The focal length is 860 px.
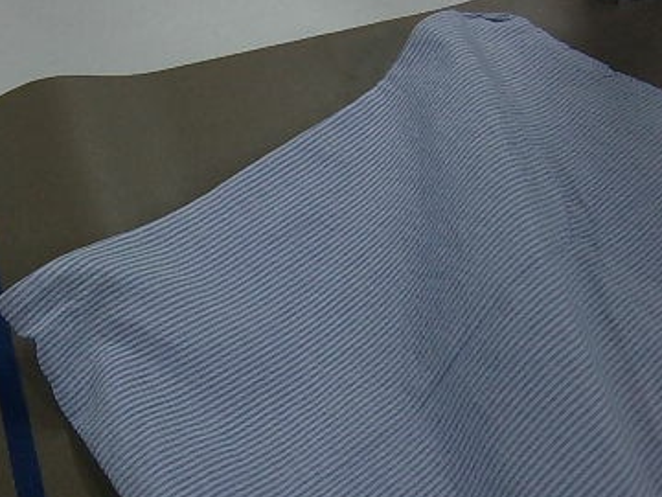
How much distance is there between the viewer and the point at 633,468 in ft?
1.152

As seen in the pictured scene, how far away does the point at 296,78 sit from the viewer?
0.451 metres

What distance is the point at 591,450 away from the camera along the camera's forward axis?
0.353 m

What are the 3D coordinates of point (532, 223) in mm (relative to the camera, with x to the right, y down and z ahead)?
(94, -12, 414)

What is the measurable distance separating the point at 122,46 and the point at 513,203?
1.052ft

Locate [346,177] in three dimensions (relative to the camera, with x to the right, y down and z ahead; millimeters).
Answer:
(7, -34, 417)

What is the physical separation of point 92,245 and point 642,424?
0.243 metres

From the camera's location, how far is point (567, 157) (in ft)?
1.441

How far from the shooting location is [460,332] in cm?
37.6

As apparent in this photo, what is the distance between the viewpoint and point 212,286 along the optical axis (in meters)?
0.373

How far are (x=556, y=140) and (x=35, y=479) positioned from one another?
0.295m

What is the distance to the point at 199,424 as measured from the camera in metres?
0.337

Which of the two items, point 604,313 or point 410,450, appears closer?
point 410,450

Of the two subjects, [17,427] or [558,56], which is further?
[558,56]

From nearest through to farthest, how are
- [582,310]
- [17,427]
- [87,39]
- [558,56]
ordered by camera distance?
[17,427] < [582,310] < [558,56] < [87,39]

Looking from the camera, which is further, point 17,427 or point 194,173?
point 194,173

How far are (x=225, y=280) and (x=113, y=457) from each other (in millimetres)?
92

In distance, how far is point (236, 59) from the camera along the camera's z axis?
0.455 metres

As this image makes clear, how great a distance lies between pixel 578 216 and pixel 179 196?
0.190 meters

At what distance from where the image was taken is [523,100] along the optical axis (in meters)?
0.458

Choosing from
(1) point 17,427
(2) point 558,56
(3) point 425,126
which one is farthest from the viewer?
(2) point 558,56

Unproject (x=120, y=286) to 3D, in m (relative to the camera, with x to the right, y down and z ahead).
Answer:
(-0.092, 0.016, 0.367)

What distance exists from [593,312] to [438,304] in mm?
68
